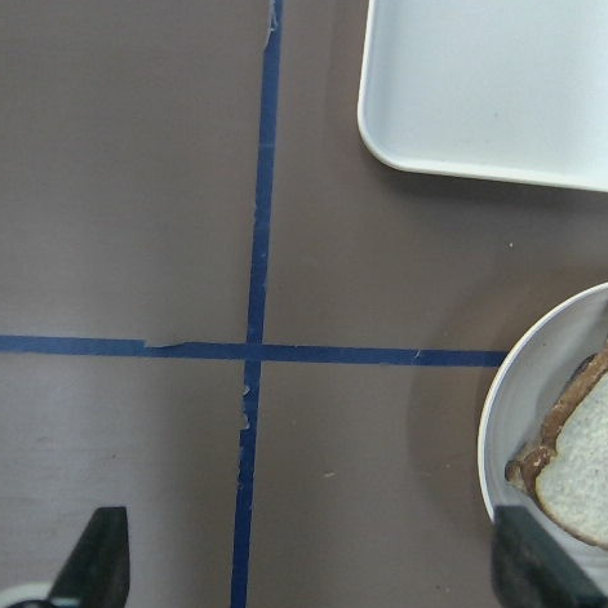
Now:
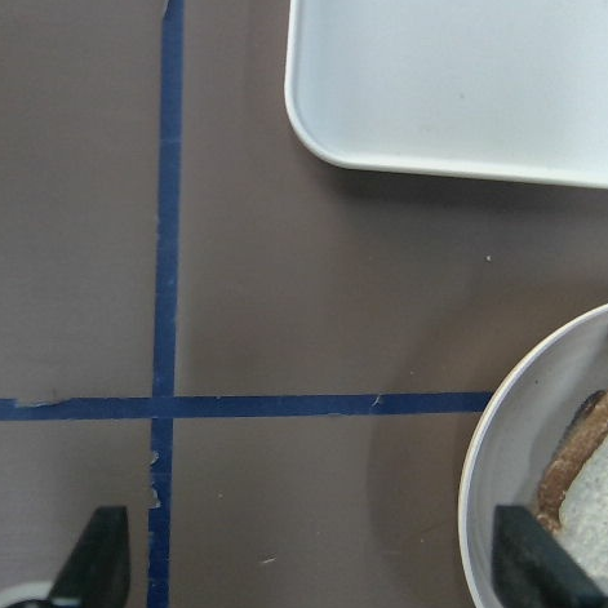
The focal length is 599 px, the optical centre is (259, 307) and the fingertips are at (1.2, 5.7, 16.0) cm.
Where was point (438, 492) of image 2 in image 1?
[463, 428]
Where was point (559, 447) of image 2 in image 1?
[560, 396]
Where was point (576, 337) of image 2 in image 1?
[578, 309]
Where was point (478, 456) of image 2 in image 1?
[494, 402]
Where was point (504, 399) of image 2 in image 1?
[517, 357]
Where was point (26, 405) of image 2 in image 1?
[153, 346]
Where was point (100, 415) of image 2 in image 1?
[206, 355]
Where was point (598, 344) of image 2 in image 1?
[595, 316]
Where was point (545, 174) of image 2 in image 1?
[560, 180]
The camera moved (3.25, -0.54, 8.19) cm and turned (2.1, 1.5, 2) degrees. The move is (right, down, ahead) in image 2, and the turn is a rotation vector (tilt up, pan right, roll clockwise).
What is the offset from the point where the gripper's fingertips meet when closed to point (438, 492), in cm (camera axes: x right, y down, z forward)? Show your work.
Match in image 1: (463, 428)
Lens distortion: small
Without the rotation = (463, 428) rotated by (-2.1, -1.5, -2) degrees = (452, 443)
Disparity in y = 443 − 492 = -49 px
Pixels from centre = 443 − 307 = 136 px
Depth = (focal length × move down − pixels from centre × move ahead) / disparity = (599 × (-0.54) − 136 × 8.19) / (-49) = (-323.46 − 1113.84) / (-49) = -1437.3 / (-49) = 29.3 cm
Right of the camera = (x − centre x) × depth / focal length = (438 − 259) × 29.3 / 599 = 8.8 cm
Down from the camera = (y − centre y) × depth / focal length = (492 − 307) × 29.3 / 599 = 9.0 cm
From the fingertips = (right, down, depth) − fingertips = (8.8, 9.0, 29.3) − (1.2, 5.7, 16.0) = (7.6, 3.3, 13.3) cm
Between the fingers? no
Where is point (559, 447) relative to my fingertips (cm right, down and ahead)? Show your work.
Match in image 1: (560, 396)
Lens distortion: small
Without the rotation = (560, 396) rotated by (-2.1, -1.5, -2) degrees = (546, 407)
Disparity in y = 407 − 447 = -40 px
Pixels from centre = 407 − 307 = 100 px
Depth = (focal length × move down − pixels from centre × move ahead) / disparity = (599 × (-0.54) − 100 × 8.19) / (-40) = (-323.46 − 819) / (-40) = -1142.46 / (-40) = 28.6 cm
Right of the camera = (x − centre x) × depth / focal length = (559 − 259) × 28.6 / 599 = 14.3 cm
Down from the camera = (y − centre y) × depth / focal length = (447 − 307) × 28.6 / 599 = 6.7 cm
From the fingertips = (right, down, depth) − fingertips = (14.3, 6.7, 28.6) − (1.2, 5.7, 16.0) = (13.1, 1.0, 12.6) cm
Between the fingers? no
